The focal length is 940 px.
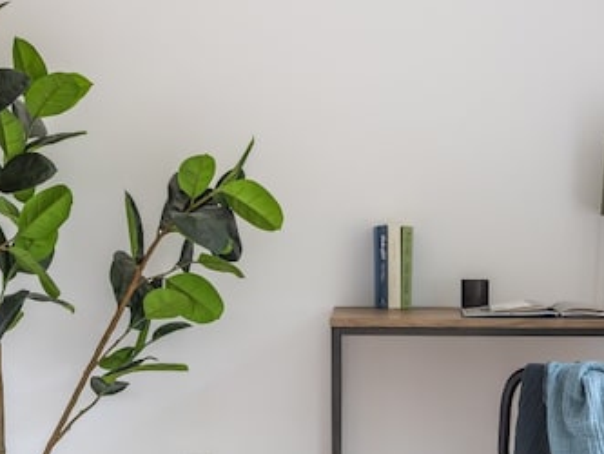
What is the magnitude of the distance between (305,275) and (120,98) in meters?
0.72

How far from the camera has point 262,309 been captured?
2.68 m

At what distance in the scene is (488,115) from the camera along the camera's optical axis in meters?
2.67

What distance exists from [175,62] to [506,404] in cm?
139

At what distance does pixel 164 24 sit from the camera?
2.72 metres

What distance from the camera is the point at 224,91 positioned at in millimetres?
2702

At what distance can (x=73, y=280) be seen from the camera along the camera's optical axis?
2707 millimetres

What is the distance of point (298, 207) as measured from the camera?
2689 millimetres

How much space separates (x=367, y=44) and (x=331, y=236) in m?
0.56

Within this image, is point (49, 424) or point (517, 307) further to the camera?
point (49, 424)

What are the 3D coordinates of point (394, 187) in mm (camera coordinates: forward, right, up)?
(2678, 264, 111)

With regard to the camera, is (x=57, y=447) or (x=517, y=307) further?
(x=57, y=447)

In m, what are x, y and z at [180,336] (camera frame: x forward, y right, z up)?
(2.69, -0.34, -0.31)

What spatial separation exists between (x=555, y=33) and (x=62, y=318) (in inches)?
63.6

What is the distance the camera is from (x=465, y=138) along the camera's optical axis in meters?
2.67

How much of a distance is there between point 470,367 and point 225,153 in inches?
36.4

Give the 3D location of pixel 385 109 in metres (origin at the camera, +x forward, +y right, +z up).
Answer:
(2.68, 0.24, 0.33)

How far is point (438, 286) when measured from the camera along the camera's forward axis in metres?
2.66

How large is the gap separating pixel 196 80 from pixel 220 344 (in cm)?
75

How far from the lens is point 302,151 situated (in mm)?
2691
